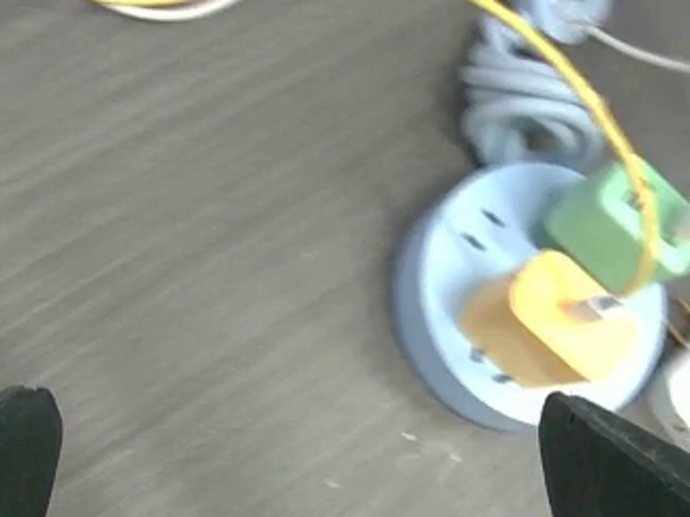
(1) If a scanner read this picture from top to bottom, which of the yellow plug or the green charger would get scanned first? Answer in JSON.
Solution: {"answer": "the green charger"}
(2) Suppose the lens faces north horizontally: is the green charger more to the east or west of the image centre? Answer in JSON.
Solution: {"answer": "east"}
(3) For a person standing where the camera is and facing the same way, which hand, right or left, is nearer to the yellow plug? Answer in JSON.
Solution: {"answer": "right"}
